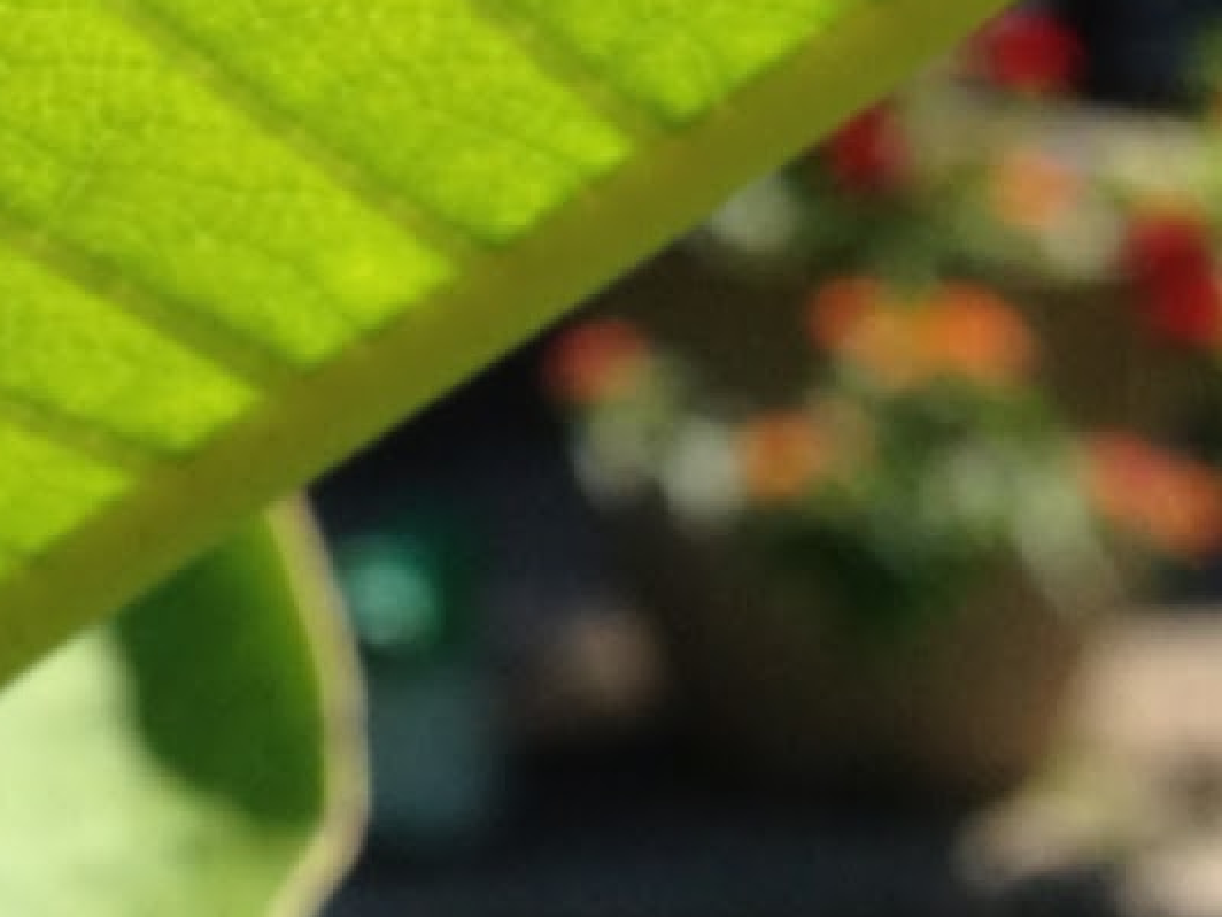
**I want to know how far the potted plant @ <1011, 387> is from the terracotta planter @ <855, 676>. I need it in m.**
0.21 m.

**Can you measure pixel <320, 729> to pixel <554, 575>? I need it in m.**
2.82 m.

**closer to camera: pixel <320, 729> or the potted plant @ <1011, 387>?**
Pixel <320, 729>.

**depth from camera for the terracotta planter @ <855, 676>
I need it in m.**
3.81 m.

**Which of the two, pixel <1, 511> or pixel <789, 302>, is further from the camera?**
Pixel <789, 302>.

